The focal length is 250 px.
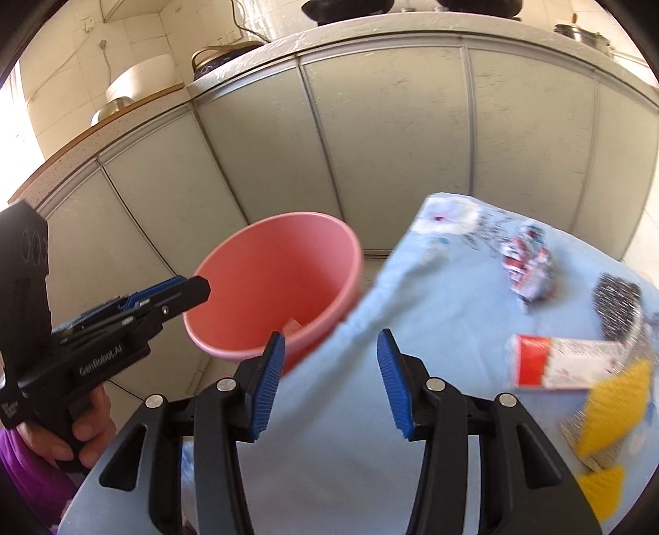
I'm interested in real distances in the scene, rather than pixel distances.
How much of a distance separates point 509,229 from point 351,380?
0.23 meters

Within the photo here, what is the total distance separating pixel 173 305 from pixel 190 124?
754 mm

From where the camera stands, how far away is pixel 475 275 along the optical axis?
8.60 inches

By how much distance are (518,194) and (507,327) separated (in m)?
0.60

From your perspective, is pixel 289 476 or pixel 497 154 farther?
pixel 497 154

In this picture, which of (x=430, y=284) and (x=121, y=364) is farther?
(x=430, y=284)

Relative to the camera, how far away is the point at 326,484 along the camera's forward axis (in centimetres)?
13.0

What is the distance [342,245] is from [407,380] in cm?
24.3

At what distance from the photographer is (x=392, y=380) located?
89 mm

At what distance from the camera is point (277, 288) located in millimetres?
423

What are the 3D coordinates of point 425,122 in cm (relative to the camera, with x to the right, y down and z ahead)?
(23.3, -36.5, 51.3)

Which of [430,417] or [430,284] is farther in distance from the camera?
[430,284]

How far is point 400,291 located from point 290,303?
0.879 feet

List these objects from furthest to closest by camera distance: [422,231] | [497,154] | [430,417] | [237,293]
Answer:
[497,154], [237,293], [422,231], [430,417]

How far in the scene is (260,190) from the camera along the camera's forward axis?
0.81 m

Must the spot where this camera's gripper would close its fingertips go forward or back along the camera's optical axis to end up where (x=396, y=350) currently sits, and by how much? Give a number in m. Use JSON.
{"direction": "back", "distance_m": 0.030}

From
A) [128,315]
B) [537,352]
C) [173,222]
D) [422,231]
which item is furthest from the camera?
[173,222]

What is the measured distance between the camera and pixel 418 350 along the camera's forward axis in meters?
0.19

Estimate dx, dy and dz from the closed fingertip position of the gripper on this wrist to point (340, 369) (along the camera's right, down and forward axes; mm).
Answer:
(7, 40, 59)

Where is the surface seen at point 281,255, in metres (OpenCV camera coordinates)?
(-0.077, -0.025, 0.395)

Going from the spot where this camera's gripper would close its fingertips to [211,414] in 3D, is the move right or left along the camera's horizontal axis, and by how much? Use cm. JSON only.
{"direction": "left", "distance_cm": 3.6}

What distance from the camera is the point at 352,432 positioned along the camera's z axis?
0.16 meters

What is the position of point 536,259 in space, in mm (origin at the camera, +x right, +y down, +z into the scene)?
(169, -10, 157)

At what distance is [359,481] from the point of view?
0.13m

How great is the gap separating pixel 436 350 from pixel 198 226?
74.5cm

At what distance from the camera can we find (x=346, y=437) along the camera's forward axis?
15.4 cm

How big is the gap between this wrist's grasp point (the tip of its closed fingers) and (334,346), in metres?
0.08
